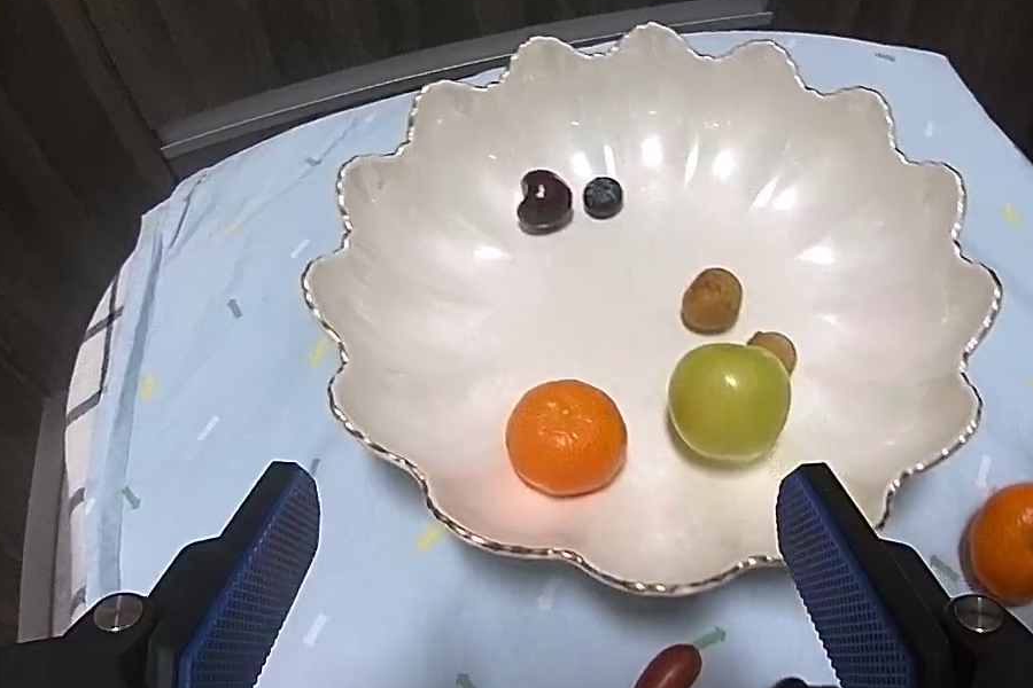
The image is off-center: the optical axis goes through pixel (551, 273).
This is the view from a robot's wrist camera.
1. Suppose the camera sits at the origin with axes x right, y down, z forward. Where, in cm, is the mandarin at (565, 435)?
[0.7, 5.5, 25.7]
